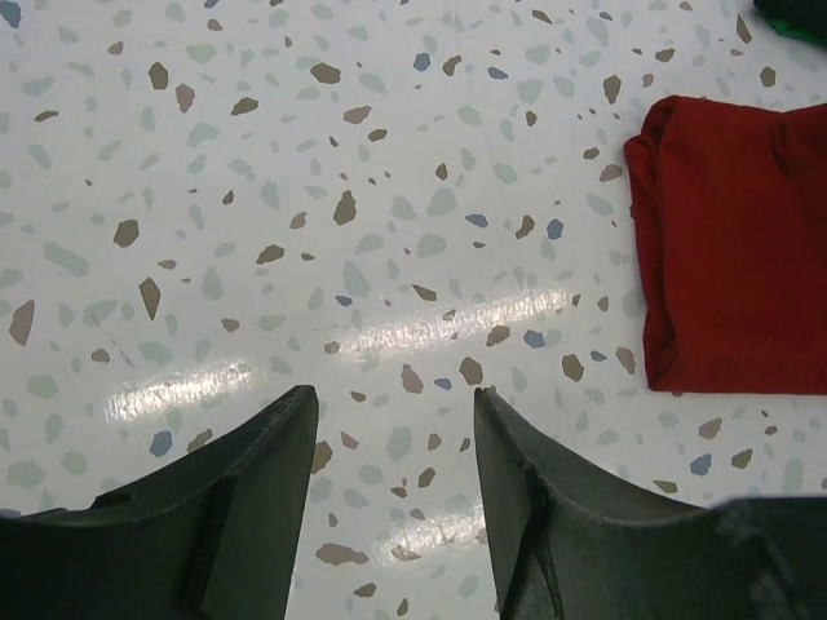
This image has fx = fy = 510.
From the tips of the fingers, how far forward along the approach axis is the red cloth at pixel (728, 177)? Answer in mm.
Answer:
approx. 209 millimetres
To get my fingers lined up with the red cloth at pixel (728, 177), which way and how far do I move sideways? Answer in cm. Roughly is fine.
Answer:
right 22 centimetres
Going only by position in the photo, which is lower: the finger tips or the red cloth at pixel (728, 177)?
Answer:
the finger tips
